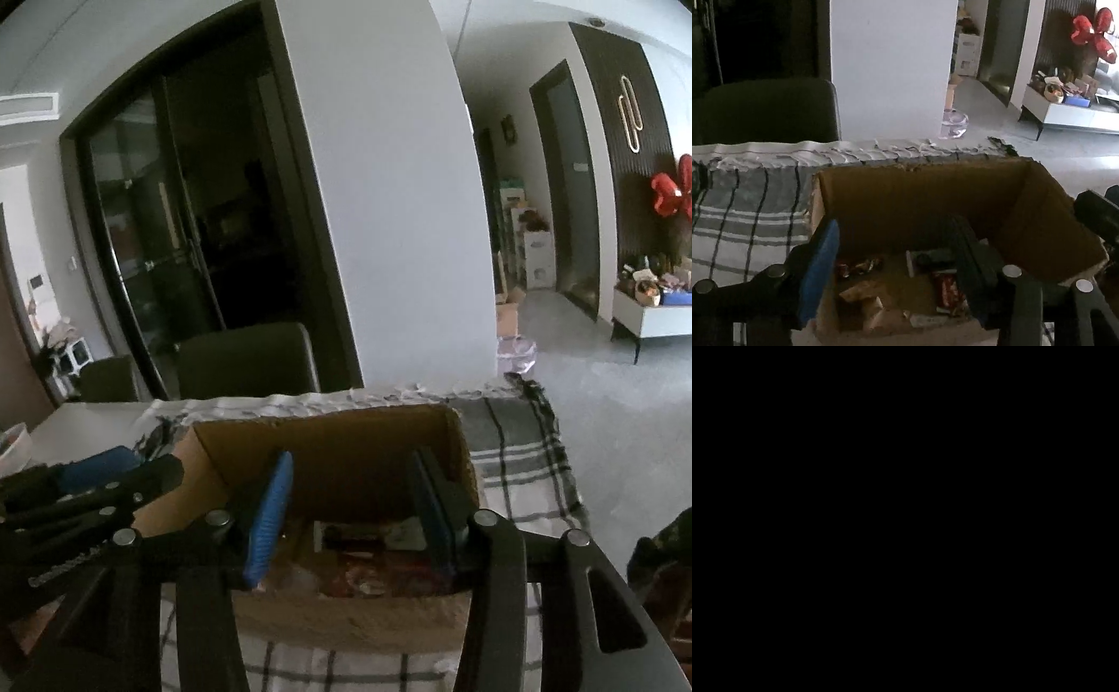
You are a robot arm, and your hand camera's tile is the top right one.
Seen from the camera, pixel 1080,231 lies at a depth of 19.9 cm.
Pixel 834,99 and the shared cardboard box at 938,202 sit about 39.8 cm from each other.
The distance from the camera to pixel 999,87 is 290.7 cm.
